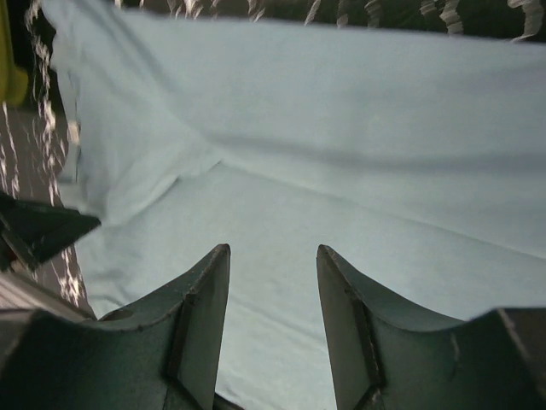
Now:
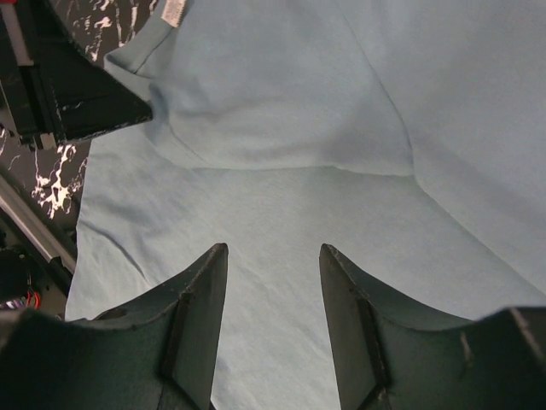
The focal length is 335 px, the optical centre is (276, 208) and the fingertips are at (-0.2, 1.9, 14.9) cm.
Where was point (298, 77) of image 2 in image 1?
[145, 136]
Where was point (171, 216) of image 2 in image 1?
[132, 263]
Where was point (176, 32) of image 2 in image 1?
[83, 146]
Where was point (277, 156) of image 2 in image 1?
[154, 188]
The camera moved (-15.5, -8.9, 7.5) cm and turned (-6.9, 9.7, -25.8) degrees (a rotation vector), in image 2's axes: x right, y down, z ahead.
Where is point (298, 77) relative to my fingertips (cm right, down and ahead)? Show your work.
Match in image 1: (145, 136)
Lens distortion: small
Corrected for the turn = (145, 136) rotated by (6.9, -9.7, 25.8) degrees = (130, 16)
Disparity in x = 130 - 298 = -168 px
Pixels from centre = 130 - 276 = -146 px
Depth = (focal length × move right - pixels from centre × move ahead) / disparity = (335 × (-15.5) - (-146) × 7.5) / (-168) = (-5192.5 - (-1095)) / (-168) = -4097.5 / (-168) = 24.4 cm
Right of the camera = (x - centre x) × depth / focal length = (298 - 276) × 24.4 / 335 = 1.6 cm
Down from the camera = (y - centre y) × depth / focal length = (77 - 208) × 24.4 / 335 = -9.5 cm
Offset = (right, down, depth) - fingertips = (1.6, -9.5, 24.4) - (-0.2, 1.9, 14.9) = (1.8, -11.4, 9.5) cm
Would closing now pinch that exact spot? no
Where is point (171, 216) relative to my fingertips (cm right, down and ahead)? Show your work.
Match in image 1: (132, 263)
Lens distortion: small
Corrected for the turn = (132, 263) rotated by (6.9, -9.7, 25.8) degrees = (59, 139)
Disparity in x = 59 - 171 = -112 px
Pixels from centre = 59 - 276 = -217 px
Depth = (focal length × move right - pixels from centre × move ahead) / disparity = (335 × (-15.5) - (-217) × 7.5) / (-112) = (-5192.5 - (-1627.5)) / (-112) = -3565 / (-112) = 31.8 cm
Right of the camera = (x - centre x) × depth / focal length = (171 - 276) × 31.8 / 335 = -10.0 cm
Down from the camera = (y - centre y) × depth / focal length = (216 - 208) × 31.8 / 335 = 0.8 cm
Offset = (right, down, depth) - fingertips = (-10.0, 0.8, 31.8) - (-0.2, 1.9, 14.9) = (-9.8, -1.1, 16.9) cm
Would closing now pinch that exact spot? no
